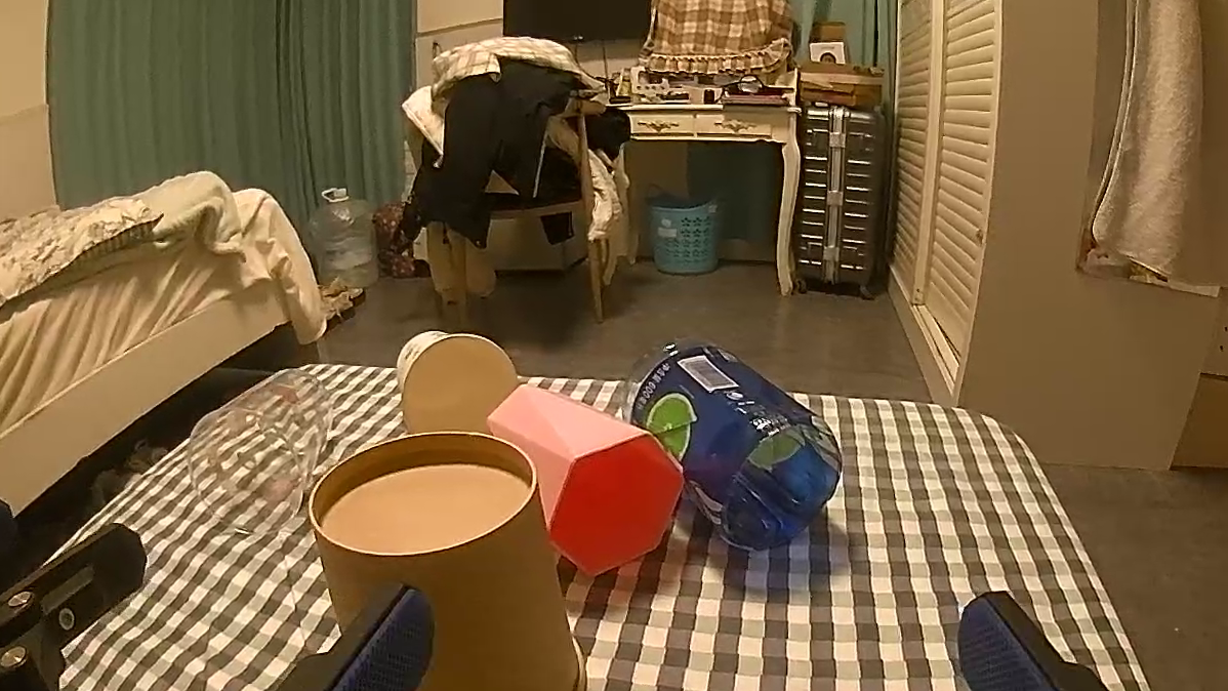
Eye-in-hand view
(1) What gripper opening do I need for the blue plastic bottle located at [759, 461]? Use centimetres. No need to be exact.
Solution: around 6 centimetres
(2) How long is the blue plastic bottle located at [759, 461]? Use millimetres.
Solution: around 112 millimetres
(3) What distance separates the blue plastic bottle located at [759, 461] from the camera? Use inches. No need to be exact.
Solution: around 10 inches
